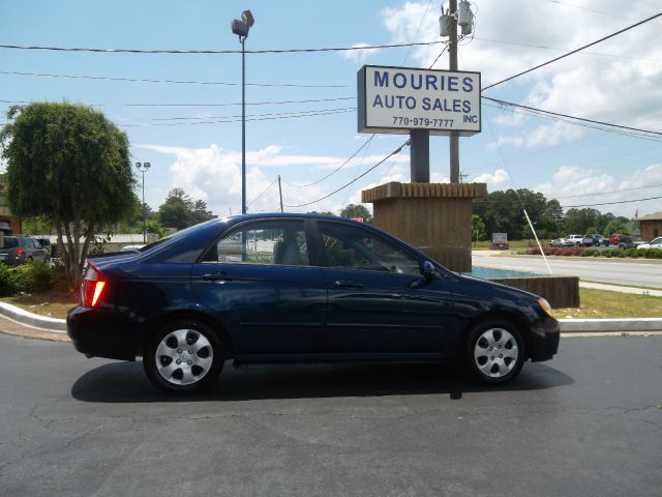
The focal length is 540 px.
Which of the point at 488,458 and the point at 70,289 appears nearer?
the point at 488,458

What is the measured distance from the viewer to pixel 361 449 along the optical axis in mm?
3562

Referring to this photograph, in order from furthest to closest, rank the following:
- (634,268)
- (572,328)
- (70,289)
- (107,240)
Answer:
(634,268) > (107,240) > (70,289) > (572,328)

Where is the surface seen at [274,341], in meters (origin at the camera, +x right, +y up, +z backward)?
(-0.49, -0.81, -4.71)

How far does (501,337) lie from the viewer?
5051 millimetres

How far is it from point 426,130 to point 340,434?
7.79 meters

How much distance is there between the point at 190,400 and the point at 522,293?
322 centimetres

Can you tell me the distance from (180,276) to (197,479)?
1933 mm

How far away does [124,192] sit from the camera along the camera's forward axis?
10.8 m

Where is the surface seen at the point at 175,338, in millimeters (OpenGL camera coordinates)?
(-1322, -760, -4586)

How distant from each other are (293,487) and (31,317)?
6.70 metres

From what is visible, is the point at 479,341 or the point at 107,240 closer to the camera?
the point at 479,341

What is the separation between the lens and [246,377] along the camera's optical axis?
534 cm

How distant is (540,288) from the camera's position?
937cm

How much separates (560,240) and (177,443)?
78.4 meters

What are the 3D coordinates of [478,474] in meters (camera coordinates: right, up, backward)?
(0.88, -1.35, -3.23)

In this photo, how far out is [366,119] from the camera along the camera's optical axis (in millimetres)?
10164

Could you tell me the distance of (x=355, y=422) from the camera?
407 cm

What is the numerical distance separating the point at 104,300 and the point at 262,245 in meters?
1.42

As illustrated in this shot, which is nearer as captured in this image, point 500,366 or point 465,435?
point 465,435

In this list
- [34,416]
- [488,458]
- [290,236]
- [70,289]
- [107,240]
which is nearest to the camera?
[488,458]

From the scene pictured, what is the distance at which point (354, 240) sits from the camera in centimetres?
505

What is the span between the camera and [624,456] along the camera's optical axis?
3.54 meters
